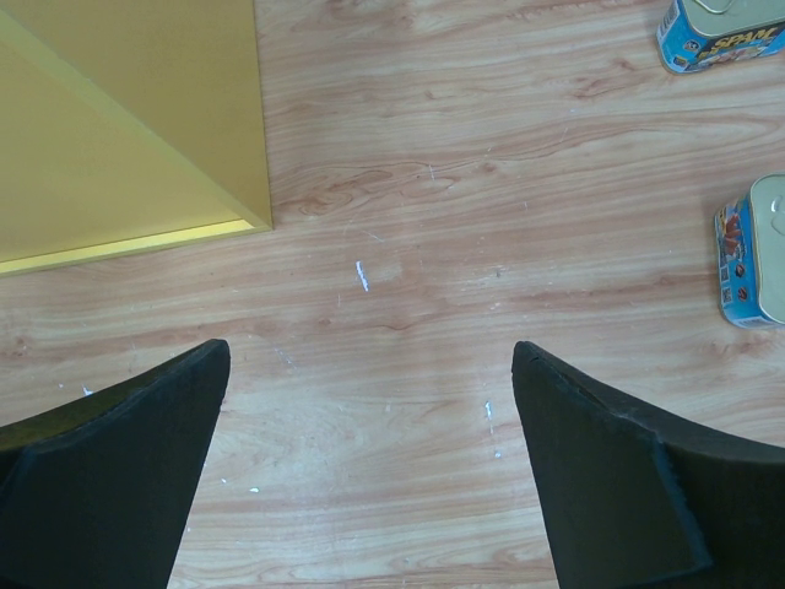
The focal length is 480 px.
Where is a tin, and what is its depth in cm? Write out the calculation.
Position in the image: (751, 223)
Endpoints: (750, 190), (750, 328)
Apparent span = 328 - 190 = 138 px
Physical span: about 9.3 cm
Depth = focal length * physical span / apparent span = 480 * 9.3 / 138 = 32.3 cm
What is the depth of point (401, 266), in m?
0.39
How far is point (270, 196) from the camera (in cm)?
40.5
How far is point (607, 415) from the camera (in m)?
0.09
